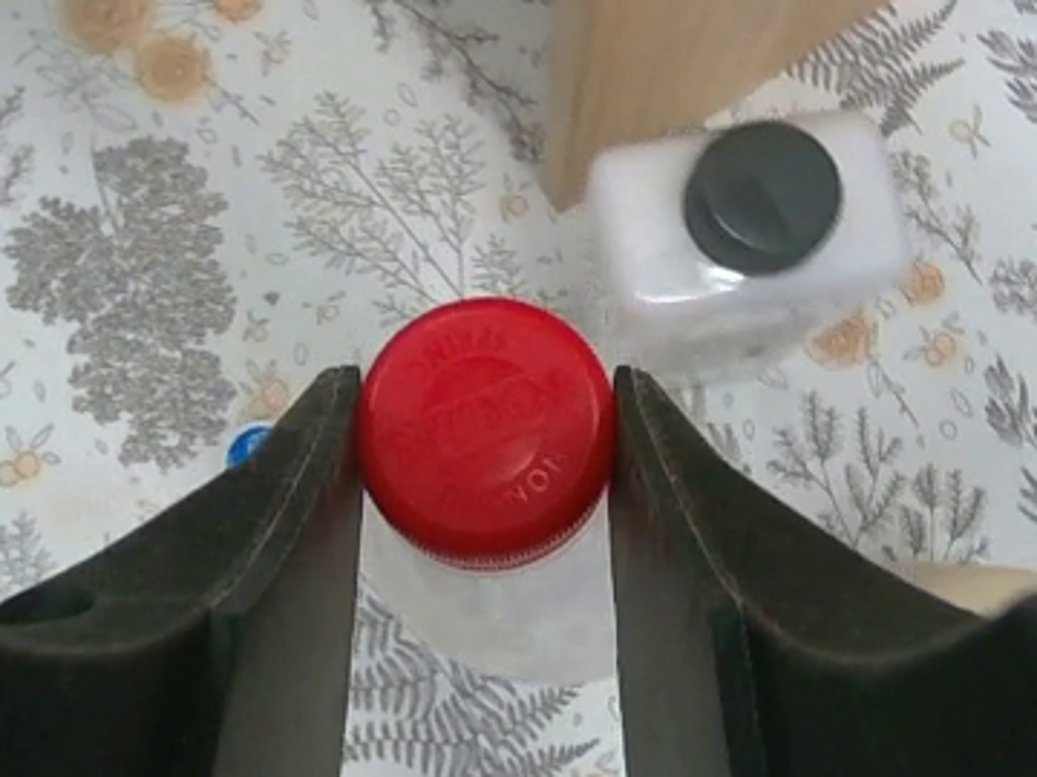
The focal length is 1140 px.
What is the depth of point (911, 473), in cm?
41.8
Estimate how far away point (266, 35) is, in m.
0.465
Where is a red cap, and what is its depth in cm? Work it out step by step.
Pixel: (485, 427)
Edge pixels: (485, 297), (485, 565)
Size in the image = 565 - 297 = 268 px
Physical size ≈ 3.1 cm
Depth = focal length × physical size / size in the image = 1140 × 3.1 / 268 = 13.2 cm
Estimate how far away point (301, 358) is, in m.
0.432
